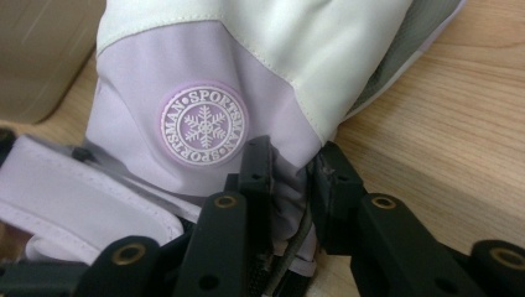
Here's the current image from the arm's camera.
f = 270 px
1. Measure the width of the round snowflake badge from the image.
2.7 cm
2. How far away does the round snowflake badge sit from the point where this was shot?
8.4 cm
